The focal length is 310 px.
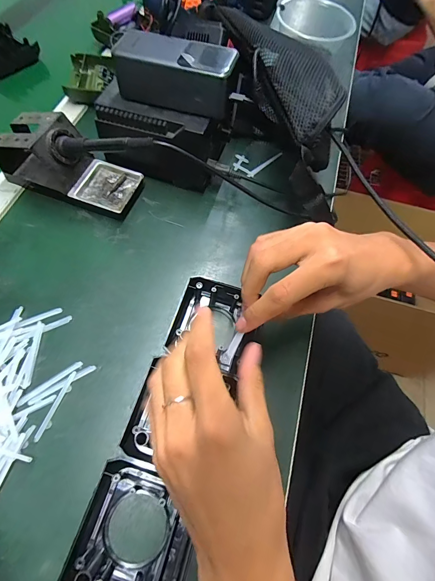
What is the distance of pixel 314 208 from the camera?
1.214 feet

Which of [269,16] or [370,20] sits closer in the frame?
[269,16]

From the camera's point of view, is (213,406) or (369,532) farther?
(369,532)

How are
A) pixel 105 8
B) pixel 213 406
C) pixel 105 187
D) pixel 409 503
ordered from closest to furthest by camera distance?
pixel 213 406, pixel 409 503, pixel 105 187, pixel 105 8

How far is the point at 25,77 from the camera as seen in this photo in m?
0.534

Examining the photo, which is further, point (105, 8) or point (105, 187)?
point (105, 8)

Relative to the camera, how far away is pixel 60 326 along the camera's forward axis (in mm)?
324

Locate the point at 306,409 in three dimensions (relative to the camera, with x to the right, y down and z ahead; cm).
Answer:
(12.9, 17.2, 45.8)

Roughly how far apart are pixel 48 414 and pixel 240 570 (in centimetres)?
20.8

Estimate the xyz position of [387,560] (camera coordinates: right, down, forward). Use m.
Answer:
(0.167, 0.266, 0.315)

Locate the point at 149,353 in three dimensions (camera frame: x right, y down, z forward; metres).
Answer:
(-0.071, 0.065, 0.321)

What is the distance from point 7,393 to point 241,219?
1.043ft

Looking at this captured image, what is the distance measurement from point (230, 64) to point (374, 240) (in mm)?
225

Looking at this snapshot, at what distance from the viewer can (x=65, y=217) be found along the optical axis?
387 millimetres

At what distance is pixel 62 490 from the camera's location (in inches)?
10.62

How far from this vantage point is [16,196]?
0.392 m

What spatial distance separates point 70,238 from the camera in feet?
1.230

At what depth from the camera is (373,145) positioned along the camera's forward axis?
2.336ft

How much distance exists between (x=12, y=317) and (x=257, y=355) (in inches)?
9.89

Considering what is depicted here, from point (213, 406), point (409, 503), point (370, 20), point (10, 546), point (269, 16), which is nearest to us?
point (213, 406)

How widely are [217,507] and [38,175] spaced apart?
0.426 meters

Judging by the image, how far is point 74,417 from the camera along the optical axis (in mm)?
292

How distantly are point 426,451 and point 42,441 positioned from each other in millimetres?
387
